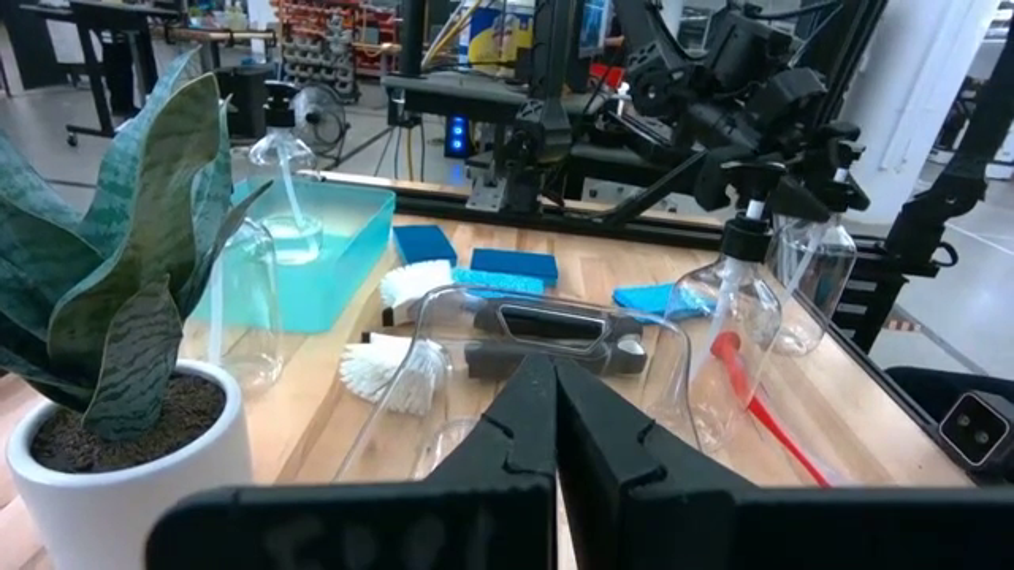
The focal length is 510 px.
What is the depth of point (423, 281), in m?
0.552
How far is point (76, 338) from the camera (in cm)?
20.5
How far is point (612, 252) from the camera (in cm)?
71.7
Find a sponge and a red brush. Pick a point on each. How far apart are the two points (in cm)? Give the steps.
Sponge: pixel (420, 239), depth ≈ 65.3 cm
Red brush: pixel (726, 341), depth ≈ 35.5 cm
Offset across the image ≈ 28.3 cm
Depth offset = 65.3 - 35.5 = 29.8 cm
Total distance = √(offset across the image² + depth offset²) = √(28.3² + 29.8²) = 41.1 cm
